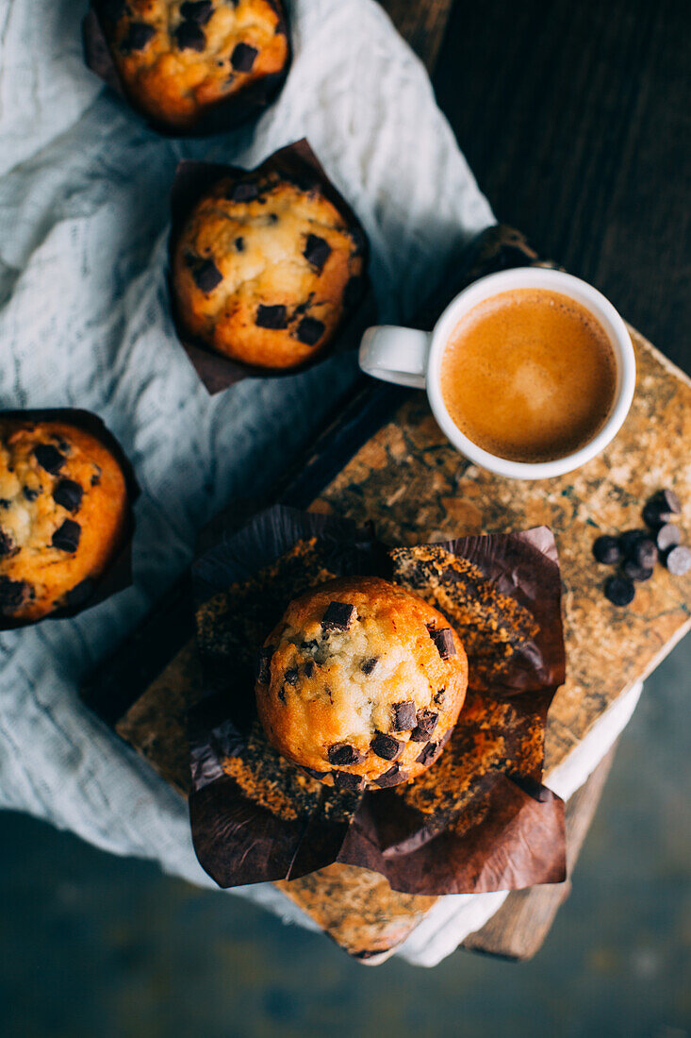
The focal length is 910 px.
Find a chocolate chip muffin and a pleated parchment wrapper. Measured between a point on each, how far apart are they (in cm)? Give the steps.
Chocolate chip muffin: pixel (360, 683), depth ~ 28.7 cm
Pleated parchment wrapper: pixel (475, 764), depth ~ 31.7 cm
Offset across the image ~ 5.3 cm
Depth offset = 31.7 - 28.7 = 3.0 cm
Distance = sqrt(offset across the image**2 + depth offset**2) = sqrt(5.3**2 + 3.0**2) = 6.1 cm
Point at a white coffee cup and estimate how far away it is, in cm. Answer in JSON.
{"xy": [431, 345], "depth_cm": 30.4}
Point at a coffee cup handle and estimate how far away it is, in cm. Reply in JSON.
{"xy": [395, 355], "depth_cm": 30.4}
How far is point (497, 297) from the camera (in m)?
0.319
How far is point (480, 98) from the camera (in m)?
0.427
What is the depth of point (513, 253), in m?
0.350
